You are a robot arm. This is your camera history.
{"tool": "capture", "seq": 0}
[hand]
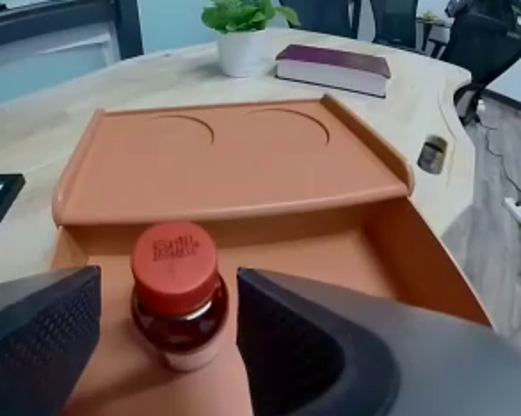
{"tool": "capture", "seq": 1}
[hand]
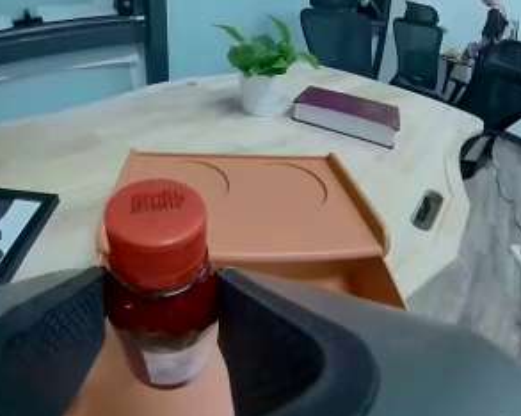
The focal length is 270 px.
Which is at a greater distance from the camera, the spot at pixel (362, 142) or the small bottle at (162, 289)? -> the spot at pixel (362, 142)
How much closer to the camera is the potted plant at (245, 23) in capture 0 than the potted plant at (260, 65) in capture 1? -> 75 mm
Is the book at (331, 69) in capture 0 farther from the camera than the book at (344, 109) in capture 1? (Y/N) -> N
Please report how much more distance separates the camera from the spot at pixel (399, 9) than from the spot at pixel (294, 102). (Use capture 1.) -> 1752 mm
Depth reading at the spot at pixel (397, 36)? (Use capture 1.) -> 1949 mm
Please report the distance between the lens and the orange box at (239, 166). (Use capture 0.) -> 198 mm
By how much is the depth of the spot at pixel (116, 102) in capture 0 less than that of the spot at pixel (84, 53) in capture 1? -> 318 mm
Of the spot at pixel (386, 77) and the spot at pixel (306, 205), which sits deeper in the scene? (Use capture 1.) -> the spot at pixel (386, 77)
